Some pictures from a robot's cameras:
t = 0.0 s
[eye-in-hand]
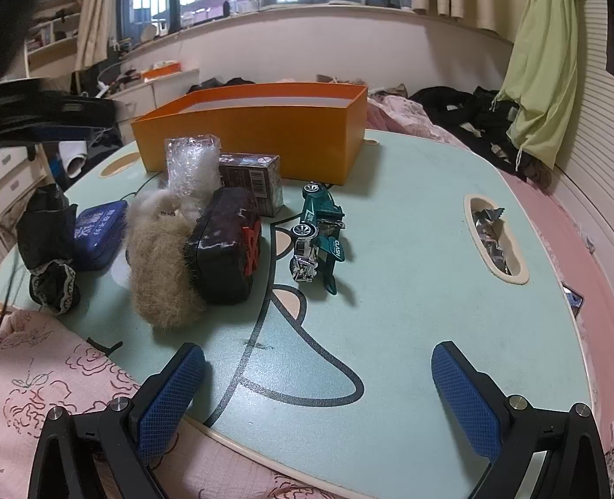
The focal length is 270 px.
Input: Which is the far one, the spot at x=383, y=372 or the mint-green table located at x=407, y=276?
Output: The mint-green table located at x=407, y=276 is farther.
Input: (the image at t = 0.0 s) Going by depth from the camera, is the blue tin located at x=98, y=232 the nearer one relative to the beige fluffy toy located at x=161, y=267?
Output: No.
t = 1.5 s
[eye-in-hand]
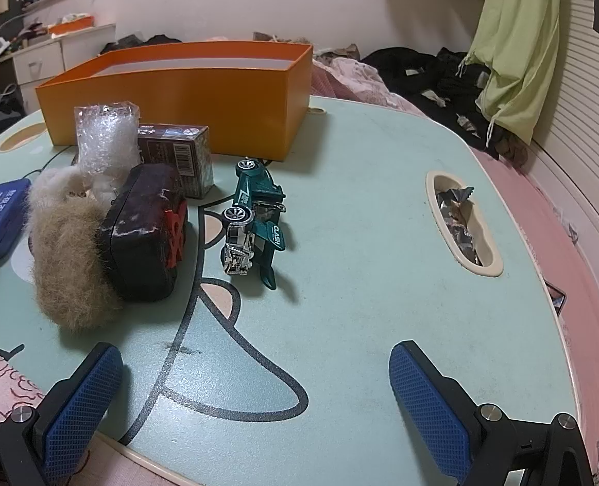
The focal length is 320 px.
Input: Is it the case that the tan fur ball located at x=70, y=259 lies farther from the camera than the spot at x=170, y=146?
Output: No.
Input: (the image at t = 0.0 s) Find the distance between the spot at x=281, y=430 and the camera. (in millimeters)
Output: Its depth is about 97 mm.
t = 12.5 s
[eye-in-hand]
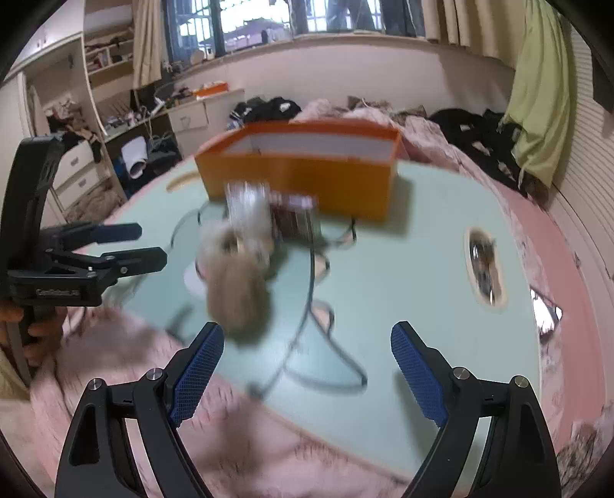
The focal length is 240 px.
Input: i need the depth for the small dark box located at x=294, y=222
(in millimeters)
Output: That's 220 mm.
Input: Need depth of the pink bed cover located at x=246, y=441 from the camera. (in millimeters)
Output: Depth: 107 mm.
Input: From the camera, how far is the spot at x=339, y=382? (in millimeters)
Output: It's 137 mm away.
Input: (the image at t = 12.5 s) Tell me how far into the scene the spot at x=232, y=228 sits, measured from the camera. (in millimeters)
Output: 202 mm from the camera.
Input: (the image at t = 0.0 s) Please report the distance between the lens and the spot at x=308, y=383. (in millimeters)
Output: Roughly 114 mm from the viewpoint.
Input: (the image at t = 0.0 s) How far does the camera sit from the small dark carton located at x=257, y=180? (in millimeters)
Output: Approximately 186 mm.
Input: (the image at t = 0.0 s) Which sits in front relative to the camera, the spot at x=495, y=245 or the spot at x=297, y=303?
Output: The spot at x=297, y=303 is the nearer one.
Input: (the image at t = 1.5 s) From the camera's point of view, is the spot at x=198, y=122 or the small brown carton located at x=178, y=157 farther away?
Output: Farther: the spot at x=198, y=122
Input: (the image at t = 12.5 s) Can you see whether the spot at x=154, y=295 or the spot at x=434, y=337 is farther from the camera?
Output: Farther: the spot at x=154, y=295
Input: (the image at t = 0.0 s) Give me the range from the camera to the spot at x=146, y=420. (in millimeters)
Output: The spot at x=146, y=420 sits about 63 mm away.
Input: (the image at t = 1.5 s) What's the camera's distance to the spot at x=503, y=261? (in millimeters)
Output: Around 177 mm.
